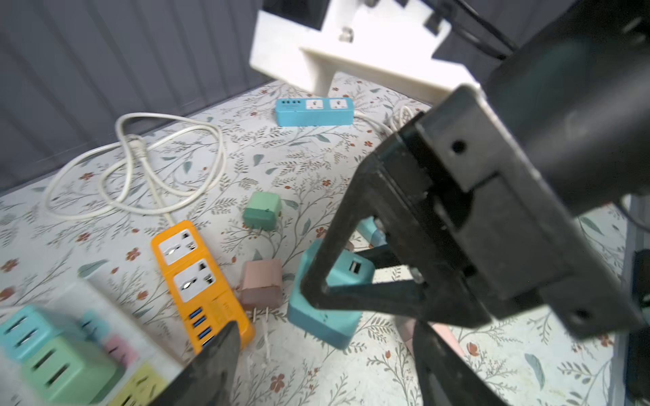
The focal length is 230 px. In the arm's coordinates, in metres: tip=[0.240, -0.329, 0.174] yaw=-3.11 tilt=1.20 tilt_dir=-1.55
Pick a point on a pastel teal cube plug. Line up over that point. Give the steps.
Pastel teal cube plug: pixel (262, 209)
Spot straight below the gripper: (322, 381)
Error right in the image ≈ -0.081 m
Error up in the image ≈ 0.174 m
Image right, in the arm's axes = (cos(yaw), sin(yaw)) = (cos(-3.11), sin(-3.11)) = (-1.000, -0.032)
Image up, in the arm's axes = (-sin(yaw), cos(yaw)) = (0.032, -1.000)
Move = error right · image right + error up · image up = -0.081 · (-1.000, -0.032) + 0.174 · (0.032, -1.000) = (0.087, -0.171) m
Target = tip + move = (0.240, -0.329) + (0.087, -0.171) = (0.327, -0.500) m
Length of the move = √(0.087² + (-0.171)²) = 0.192 m
Lined up to begin with (within 0.02 m)? 0.192 ≥ 0.02, so no
